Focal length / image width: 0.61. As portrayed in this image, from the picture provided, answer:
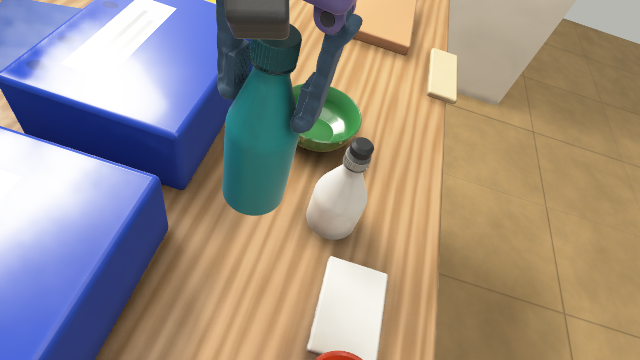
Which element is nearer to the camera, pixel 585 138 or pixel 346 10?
pixel 346 10

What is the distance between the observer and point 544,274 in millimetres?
1541

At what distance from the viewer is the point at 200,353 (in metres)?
0.416

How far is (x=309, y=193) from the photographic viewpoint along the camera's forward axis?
0.570 metres

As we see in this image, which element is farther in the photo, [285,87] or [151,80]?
[151,80]

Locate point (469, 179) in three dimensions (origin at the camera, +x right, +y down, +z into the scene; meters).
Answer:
(0.669, -0.002, 1.767)

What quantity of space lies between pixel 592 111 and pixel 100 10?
2.613 m

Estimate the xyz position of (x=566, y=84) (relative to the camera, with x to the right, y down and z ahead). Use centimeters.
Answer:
(152.7, -59.1, 244.7)

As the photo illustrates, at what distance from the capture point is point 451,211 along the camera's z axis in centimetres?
163.3

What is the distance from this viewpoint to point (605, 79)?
2.592 m

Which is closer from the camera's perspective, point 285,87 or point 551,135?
point 285,87

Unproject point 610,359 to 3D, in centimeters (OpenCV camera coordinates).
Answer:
(101.6, 62.8, 138.2)

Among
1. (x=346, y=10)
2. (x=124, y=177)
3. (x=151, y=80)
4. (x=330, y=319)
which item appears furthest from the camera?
(x=151, y=80)

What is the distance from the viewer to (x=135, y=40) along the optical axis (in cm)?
52.2

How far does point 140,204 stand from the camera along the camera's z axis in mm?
385

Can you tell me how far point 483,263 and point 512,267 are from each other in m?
0.122

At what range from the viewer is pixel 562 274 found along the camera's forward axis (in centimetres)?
156.0

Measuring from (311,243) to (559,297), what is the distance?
1381 millimetres

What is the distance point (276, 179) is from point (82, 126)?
0.285 m

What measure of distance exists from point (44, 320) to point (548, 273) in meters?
1.685

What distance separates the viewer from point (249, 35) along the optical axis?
0.161 m

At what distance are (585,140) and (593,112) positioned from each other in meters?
0.312

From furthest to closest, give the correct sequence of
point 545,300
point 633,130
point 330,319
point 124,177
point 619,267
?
point 633,130
point 619,267
point 545,300
point 330,319
point 124,177
